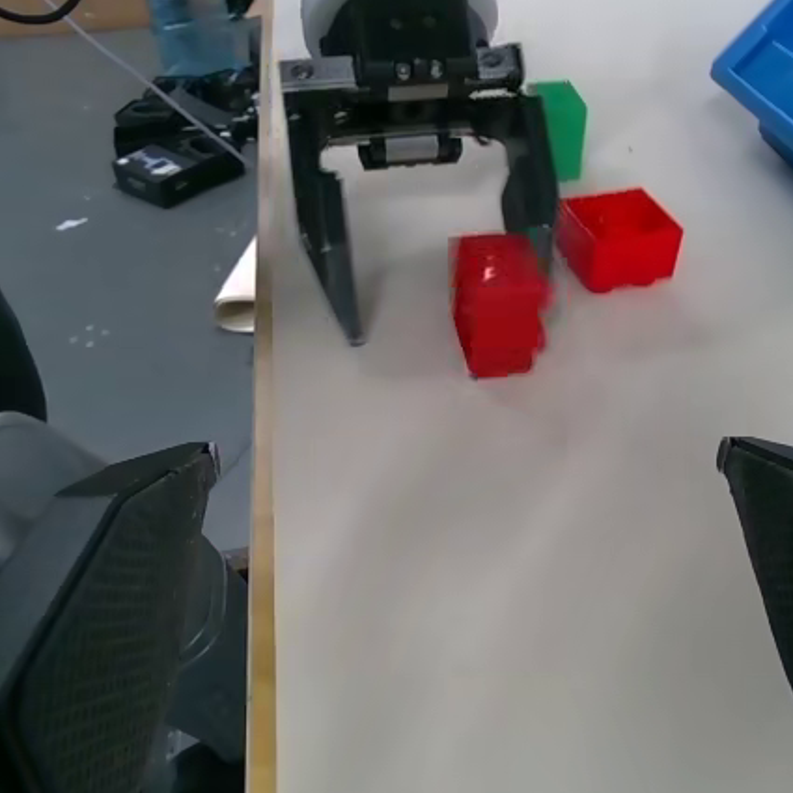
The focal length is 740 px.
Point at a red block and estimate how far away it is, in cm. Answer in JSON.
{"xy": [620, 239], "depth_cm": 23.7}
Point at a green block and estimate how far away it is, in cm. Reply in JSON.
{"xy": [566, 109], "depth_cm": 29.7}
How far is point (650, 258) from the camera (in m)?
0.247
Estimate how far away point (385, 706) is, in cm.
15.3
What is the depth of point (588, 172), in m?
0.321
